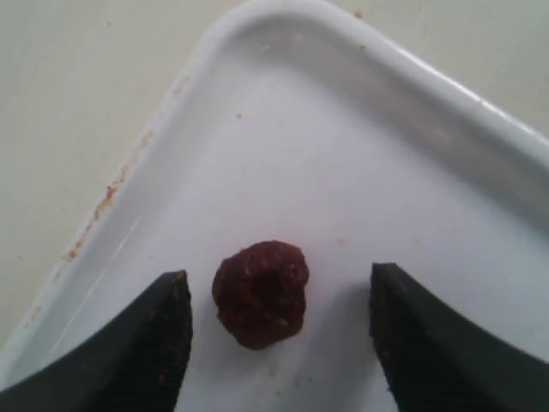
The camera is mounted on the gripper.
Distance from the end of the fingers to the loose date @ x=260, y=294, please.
0.7 cm
